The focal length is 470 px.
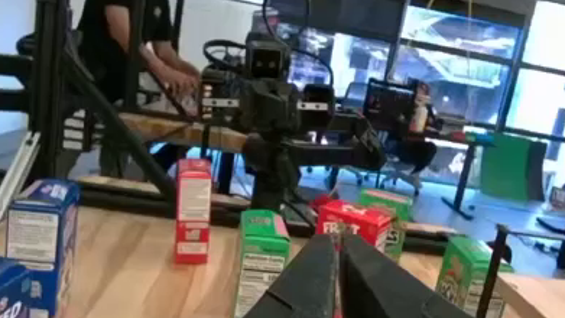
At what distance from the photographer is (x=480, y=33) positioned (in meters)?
4.43

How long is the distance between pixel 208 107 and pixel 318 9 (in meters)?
3.96

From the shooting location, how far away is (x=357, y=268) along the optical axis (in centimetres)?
8.6

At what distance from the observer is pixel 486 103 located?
177.81 inches

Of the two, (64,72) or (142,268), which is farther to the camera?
(64,72)

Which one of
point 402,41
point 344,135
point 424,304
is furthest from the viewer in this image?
point 402,41

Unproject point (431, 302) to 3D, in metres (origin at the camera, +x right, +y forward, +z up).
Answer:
(0.023, 0.070, -0.022)

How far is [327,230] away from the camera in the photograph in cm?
53.1

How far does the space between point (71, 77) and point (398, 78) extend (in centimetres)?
403.9

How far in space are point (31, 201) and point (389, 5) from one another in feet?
14.38

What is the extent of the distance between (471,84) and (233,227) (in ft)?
13.99

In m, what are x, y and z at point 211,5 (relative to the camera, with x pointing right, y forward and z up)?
(-0.618, 4.246, 1.351)

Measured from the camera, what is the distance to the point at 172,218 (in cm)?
74.3

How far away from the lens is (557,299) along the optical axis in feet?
0.94

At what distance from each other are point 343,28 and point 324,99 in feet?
12.85

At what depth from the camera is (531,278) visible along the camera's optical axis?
327 mm

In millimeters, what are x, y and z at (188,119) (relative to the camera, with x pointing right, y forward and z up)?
(-349, 1790, 147)

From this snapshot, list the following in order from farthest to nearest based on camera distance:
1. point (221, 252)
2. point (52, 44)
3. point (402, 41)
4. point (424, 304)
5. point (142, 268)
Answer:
1. point (402, 41)
2. point (52, 44)
3. point (221, 252)
4. point (142, 268)
5. point (424, 304)

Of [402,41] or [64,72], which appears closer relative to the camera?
[64,72]

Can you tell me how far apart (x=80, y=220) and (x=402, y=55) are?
4.15m

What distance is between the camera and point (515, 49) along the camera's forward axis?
4444 millimetres

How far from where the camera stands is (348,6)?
4.35m

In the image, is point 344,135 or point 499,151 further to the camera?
point 499,151
